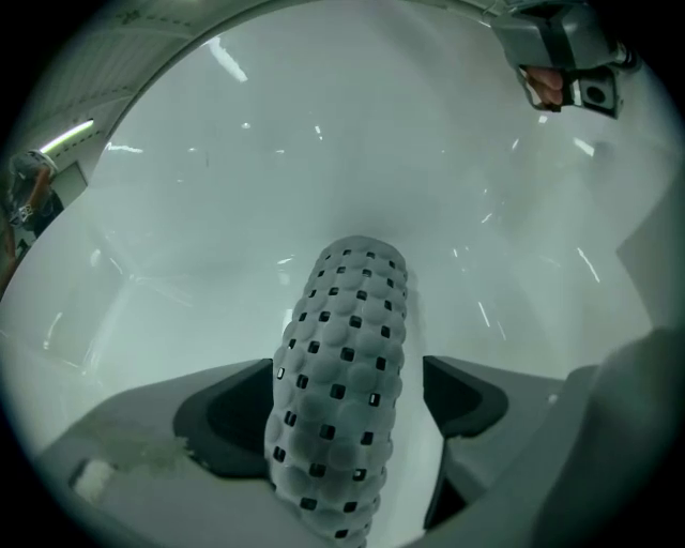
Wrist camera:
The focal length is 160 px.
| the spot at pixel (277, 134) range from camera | 8 inches |
